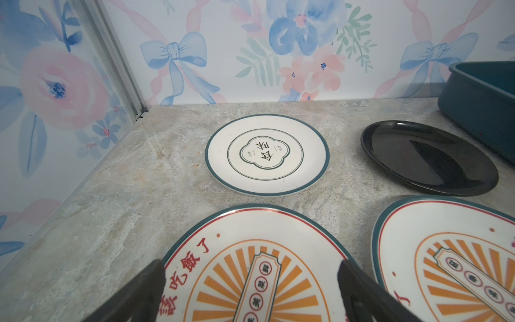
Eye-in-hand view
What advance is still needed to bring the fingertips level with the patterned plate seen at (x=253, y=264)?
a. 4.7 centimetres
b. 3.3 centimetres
a

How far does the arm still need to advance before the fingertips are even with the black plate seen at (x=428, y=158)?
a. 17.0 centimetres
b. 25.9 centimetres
a

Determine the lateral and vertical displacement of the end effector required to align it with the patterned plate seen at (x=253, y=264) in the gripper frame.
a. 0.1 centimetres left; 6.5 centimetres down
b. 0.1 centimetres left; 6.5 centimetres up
a

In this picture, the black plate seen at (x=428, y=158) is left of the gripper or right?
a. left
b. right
b

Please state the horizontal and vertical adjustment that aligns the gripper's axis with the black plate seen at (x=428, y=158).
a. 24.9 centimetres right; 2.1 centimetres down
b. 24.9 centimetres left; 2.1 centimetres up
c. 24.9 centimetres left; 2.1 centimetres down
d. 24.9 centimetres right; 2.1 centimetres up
a

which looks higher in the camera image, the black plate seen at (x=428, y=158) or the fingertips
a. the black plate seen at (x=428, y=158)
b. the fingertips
a

